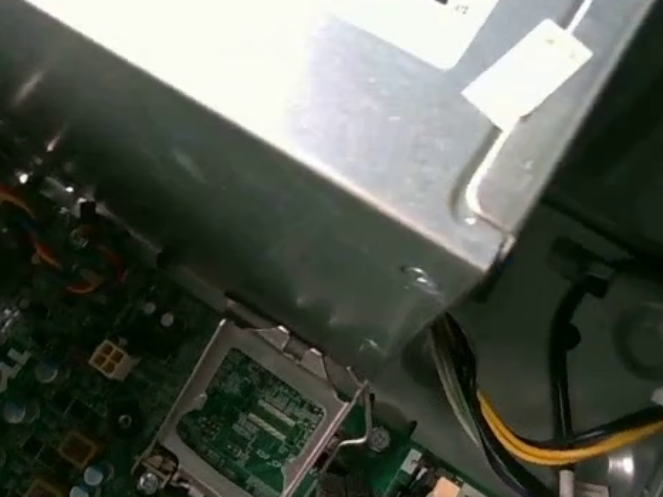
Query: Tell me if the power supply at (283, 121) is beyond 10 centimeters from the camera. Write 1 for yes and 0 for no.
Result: 0
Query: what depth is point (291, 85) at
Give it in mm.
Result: Approximately 67 millimeters.
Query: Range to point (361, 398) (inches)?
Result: 7.5 inches, roughly.
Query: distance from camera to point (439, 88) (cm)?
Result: Roughly 6.7 centimeters from the viewpoint.
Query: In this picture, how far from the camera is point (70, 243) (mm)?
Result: Roughly 206 millimeters.
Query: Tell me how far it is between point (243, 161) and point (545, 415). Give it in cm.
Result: About 17.5 centimeters, straight-line.
